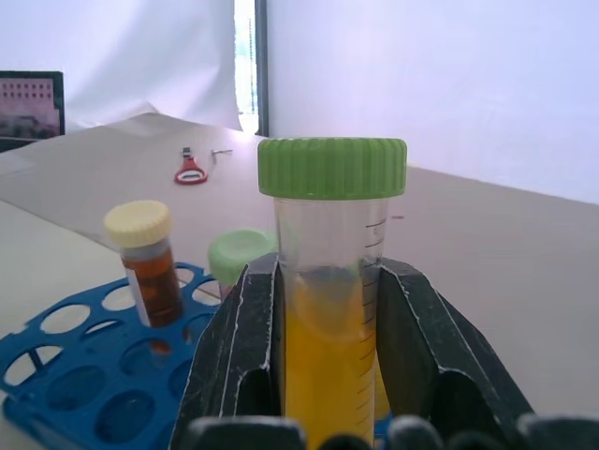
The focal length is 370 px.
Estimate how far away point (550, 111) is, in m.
0.69
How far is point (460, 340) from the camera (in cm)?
6.3
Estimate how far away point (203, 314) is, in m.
0.24
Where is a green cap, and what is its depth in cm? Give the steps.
Position in the image: (314, 168)
Endpoints: (258, 168), (405, 168)
Span in the image = 405 - 258 = 147 px
Actual span ≈ 3.1 cm
Distance from the camera = focal length * actual span / span in the image = 370 * 3.1 / 147 = 7.8 cm
